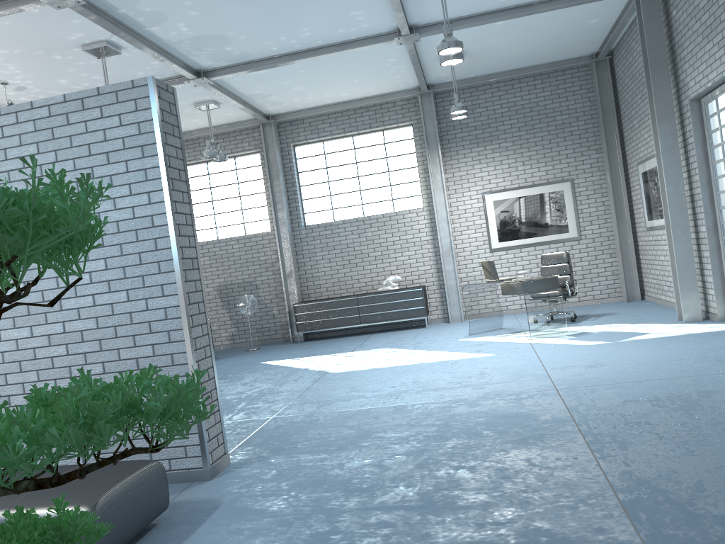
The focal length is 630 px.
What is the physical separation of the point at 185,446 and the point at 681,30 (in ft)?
21.8

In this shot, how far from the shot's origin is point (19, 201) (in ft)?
1.79

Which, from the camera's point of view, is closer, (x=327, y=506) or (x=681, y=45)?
(x=327, y=506)

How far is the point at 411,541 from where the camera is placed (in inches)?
104

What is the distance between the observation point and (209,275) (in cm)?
1158

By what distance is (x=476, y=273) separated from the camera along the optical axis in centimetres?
1071

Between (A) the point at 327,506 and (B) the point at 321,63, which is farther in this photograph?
(B) the point at 321,63

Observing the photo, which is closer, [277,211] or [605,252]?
[605,252]

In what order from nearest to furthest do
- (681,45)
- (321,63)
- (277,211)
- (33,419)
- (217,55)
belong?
(33,419), (681,45), (217,55), (321,63), (277,211)

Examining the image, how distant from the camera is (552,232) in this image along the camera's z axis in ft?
34.3

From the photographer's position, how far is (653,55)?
7191 mm

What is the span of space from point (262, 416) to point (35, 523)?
16.0 feet

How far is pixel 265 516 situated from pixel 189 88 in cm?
719

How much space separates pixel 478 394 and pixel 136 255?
286 cm

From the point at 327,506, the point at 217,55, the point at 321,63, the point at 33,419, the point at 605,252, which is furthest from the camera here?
the point at 605,252

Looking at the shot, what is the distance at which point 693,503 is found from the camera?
103 inches

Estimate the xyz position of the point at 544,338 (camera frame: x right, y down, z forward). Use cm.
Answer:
(217, 80, 751)

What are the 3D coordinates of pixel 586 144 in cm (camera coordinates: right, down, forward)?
(368, -210, 1032)

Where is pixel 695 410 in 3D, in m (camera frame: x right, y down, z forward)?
(2.06, 0.86, 3.88)

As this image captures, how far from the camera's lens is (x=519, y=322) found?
939 cm

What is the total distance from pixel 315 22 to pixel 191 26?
1.38 m

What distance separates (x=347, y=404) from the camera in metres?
5.43

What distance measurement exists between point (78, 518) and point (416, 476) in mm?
2973
